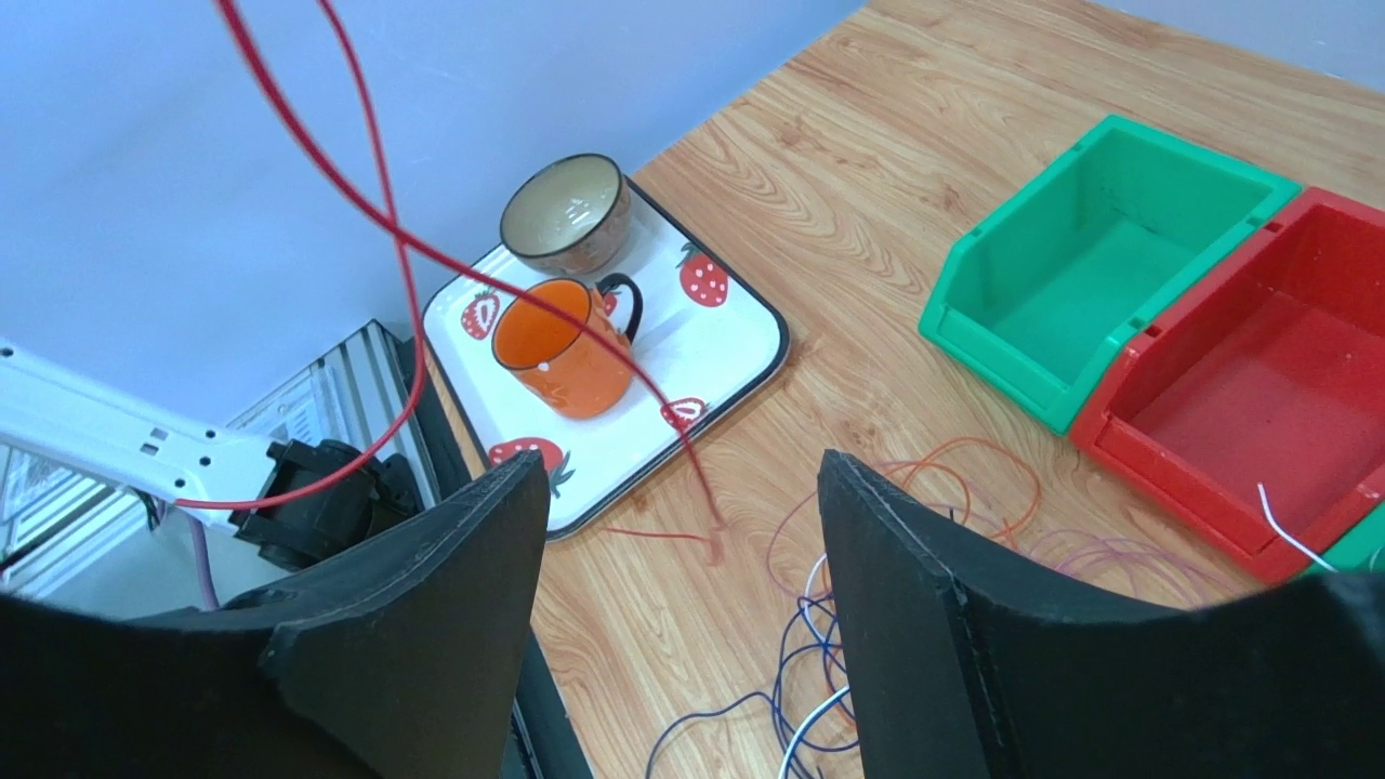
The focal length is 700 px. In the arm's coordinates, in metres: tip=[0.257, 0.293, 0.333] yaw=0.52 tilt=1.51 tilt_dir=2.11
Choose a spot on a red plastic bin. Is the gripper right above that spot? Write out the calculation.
Red plastic bin: at (1238, 398)
Where the gripper would land: (879, 728)
Offset right in the image ≈ 0.237 m
Offset up in the image ≈ 0.160 m
Image right, in the arm's axes = (cos(yaw), sin(yaw)) = (cos(0.52), sin(0.52)) = (0.868, 0.497)
Image up, in the arm's axes = (-sin(yaw), cos(yaw)) = (-0.497, 0.868)
Move = offset right × image right + offset up × image up = 0.237 × (0.868, 0.497) + 0.160 × (-0.497, 0.868) = (0.126, 0.257) m
New position = tip + move = (0.257, 0.293) + (0.126, 0.257) = (0.383, 0.550) m
Distance to move = √(0.126² + 0.257²) = 0.286 m
Lined up (within 0.02 m)? 0.286 ≥ 0.02, so no
